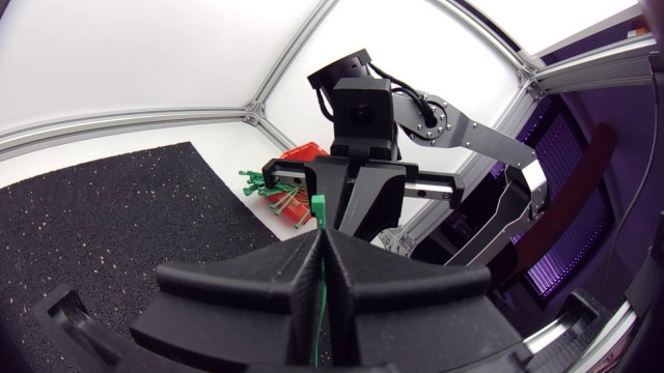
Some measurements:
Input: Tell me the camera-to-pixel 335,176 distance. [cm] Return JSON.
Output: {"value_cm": 15.6}
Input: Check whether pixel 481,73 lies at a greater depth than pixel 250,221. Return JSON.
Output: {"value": true}
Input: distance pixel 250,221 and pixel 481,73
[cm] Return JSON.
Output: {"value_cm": 78.8}
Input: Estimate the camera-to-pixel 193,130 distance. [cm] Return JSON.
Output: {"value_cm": 58.6}
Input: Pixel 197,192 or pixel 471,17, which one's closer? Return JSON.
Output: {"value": "pixel 197,192"}
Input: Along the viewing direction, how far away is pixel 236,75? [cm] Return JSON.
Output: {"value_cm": 67.2}
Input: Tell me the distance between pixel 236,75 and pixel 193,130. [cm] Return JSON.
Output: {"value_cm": 22.6}
